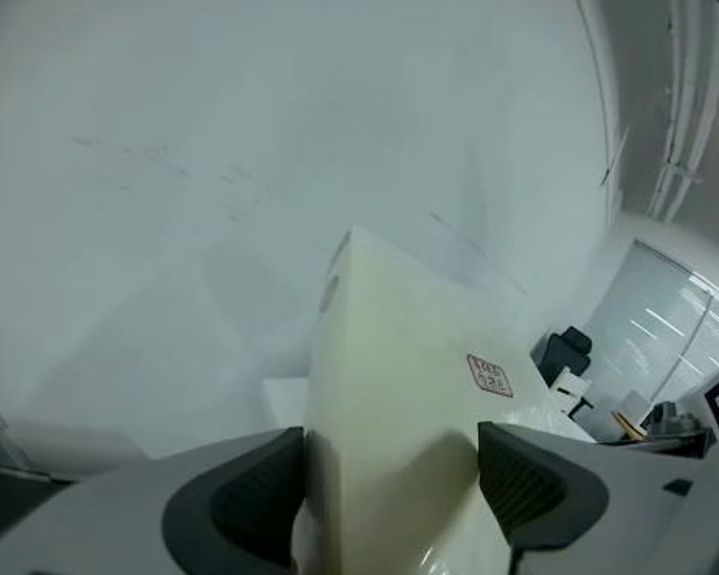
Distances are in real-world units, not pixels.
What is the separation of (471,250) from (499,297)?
41.4 centimetres

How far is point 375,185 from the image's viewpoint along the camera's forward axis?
46.4 centimetres

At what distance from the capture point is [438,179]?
0.52 metres

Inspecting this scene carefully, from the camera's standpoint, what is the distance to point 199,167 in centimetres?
31.6

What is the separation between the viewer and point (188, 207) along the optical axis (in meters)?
0.34

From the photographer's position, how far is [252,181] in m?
0.36

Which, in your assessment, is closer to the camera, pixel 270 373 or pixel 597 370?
pixel 270 373

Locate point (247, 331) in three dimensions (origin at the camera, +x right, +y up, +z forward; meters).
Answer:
(-0.240, -0.090, 0.480)

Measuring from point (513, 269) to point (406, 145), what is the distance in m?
0.78

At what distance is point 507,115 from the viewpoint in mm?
501

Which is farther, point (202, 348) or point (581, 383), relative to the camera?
point (581, 383)

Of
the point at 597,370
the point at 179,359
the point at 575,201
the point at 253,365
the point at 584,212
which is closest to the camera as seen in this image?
the point at 179,359

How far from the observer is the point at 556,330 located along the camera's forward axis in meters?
2.02

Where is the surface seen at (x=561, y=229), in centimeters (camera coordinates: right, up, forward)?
(107.6, 34.7, 99.1)

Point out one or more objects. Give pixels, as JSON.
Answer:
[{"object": "folder", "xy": [402, 442]}]

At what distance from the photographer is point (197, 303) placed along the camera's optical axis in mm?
406

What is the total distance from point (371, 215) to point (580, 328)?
2766 millimetres

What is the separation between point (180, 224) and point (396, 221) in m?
0.42
